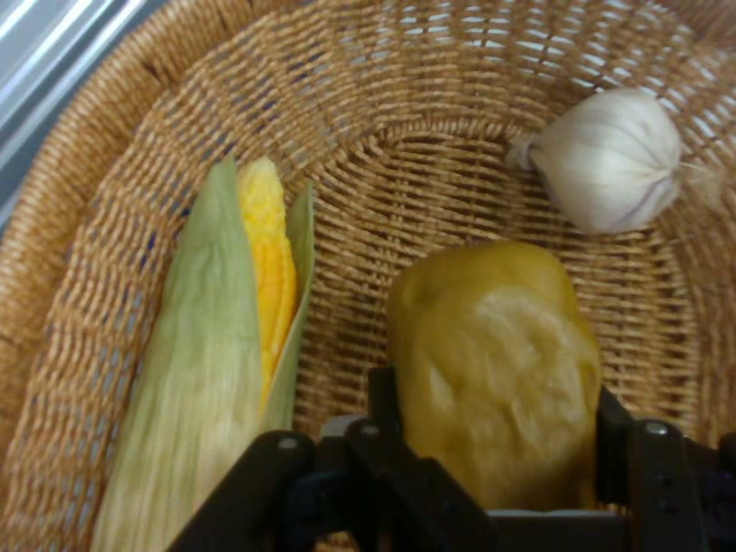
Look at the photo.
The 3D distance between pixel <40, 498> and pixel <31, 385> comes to 1.4 inches.
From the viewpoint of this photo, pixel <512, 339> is 5.8 inches away.
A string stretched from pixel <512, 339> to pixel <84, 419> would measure 5.9 inches.
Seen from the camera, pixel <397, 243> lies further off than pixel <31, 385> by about 2.1 inches.
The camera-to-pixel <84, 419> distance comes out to 9.0 inches.
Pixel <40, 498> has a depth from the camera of 8.4 inches.
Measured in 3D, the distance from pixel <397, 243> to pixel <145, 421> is 4.3 inches.
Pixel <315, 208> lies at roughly 10.5 inches from the camera.
